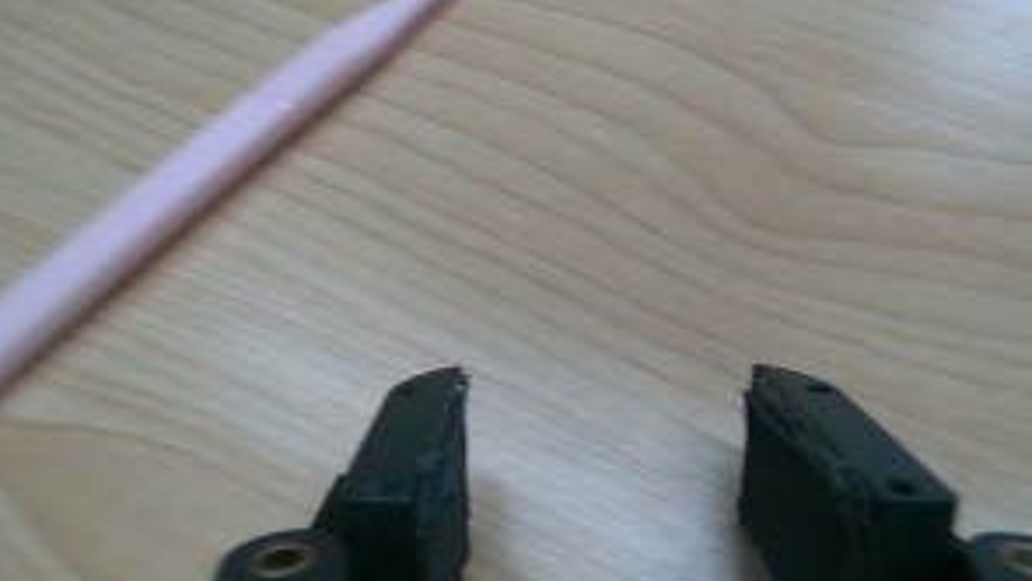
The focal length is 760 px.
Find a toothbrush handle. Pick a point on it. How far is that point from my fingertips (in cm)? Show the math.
Where the fingertips would meet: at (601, 428), depth ≈ 11.2 cm
Toothbrush handle: at (169, 190), depth ≈ 14.7 cm
Ahead = object depth − fingertip depth = 14.7 − 11.2 = 3.5 cm
Right of the fingertips ≈ -8.1 cm
Down from the fingertips ≈ -4.4 cm
Straight-line distance = √(ahead² + right² + down²) = √(3.5² + (-8.1)² + (-4.4)²) = 9.9 cm
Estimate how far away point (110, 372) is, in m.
0.13
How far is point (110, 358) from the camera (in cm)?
13.4
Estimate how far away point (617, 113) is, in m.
0.15
